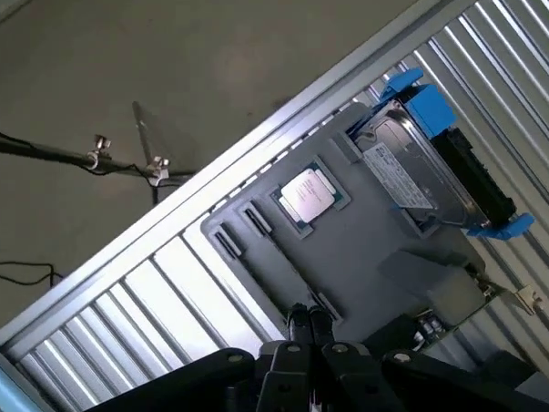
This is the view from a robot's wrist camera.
Please report the distance between the lens and the processor chip @ 308,196. -> Approximately 343 millimeters
How far away does the blue-bracketed drive @ 414,163 sit from the point where this was shot? -> Approximately 237 millimeters
How far does the processor chip @ 308,196 sit from the blue-bracketed drive @ 414,163? -> Approximately 124 millimeters
